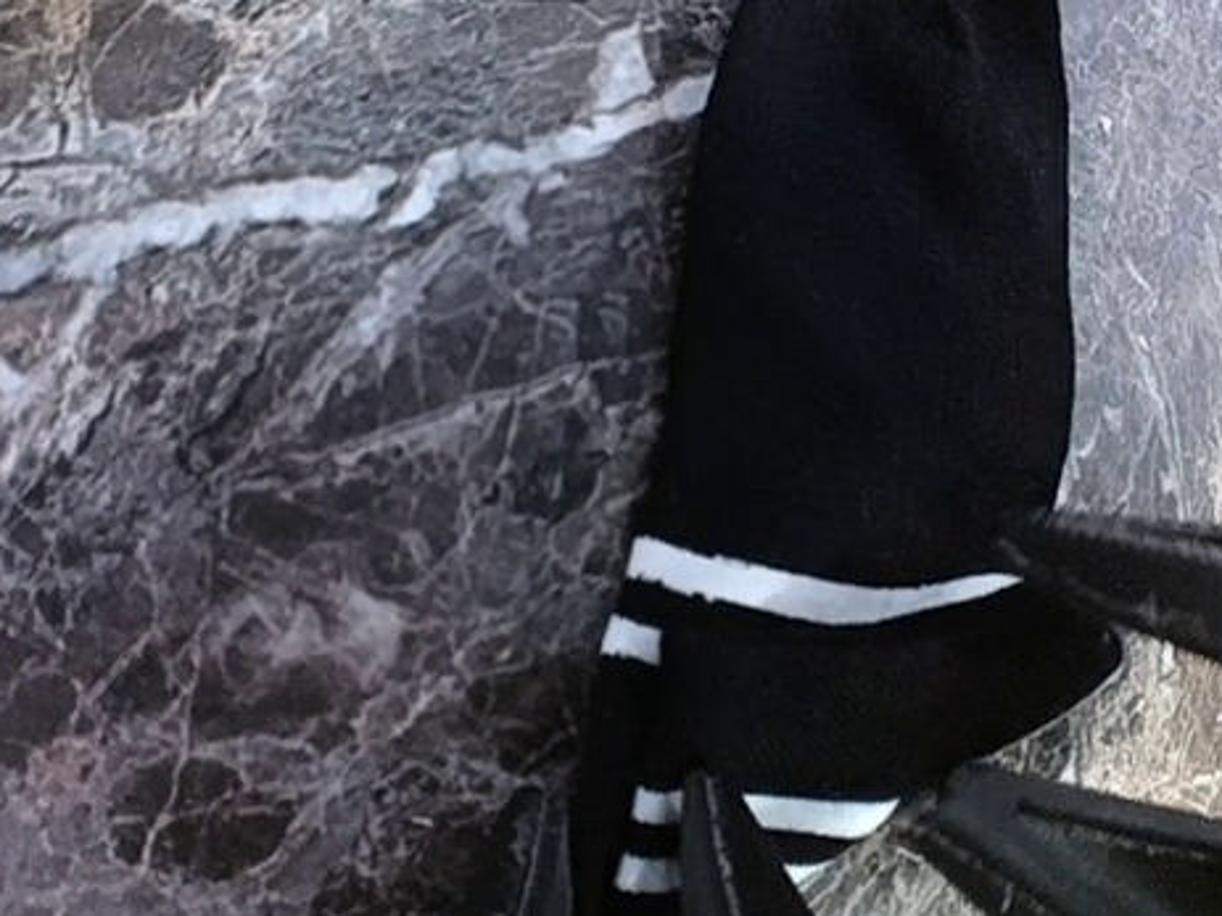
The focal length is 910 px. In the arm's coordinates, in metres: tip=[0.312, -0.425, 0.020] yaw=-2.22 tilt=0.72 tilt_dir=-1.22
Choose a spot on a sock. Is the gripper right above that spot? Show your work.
Sock: at (824, 642)
Spot straight below the gripper: (621, 821)
Offset right in the image ≈ 0.031 m
Offset up in the image ≈ 0.017 m
Image right, in the arm's axes = (cos(yaw), sin(yaw)) = (cos(-2.22), sin(-2.22)) = (-0.605, -0.797)
Image up, in the arm's axes = (-sin(yaw), cos(yaw)) = (0.797, -0.605)
Move = offset right × image right + offset up × image up = 0.031 × (-0.605, -0.797) + 0.017 × (0.797, -0.605) = (-0.005, -0.035) m
Goal = tip + move = (0.312, -0.425) + (-0.005, -0.035) = (0.307, -0.460) m
Length of the move = √((-0.005)² + (-0.035)²) = 0.035 m
Lined up (within 0.02 m)? 0.035 ≥ 0.02, so no
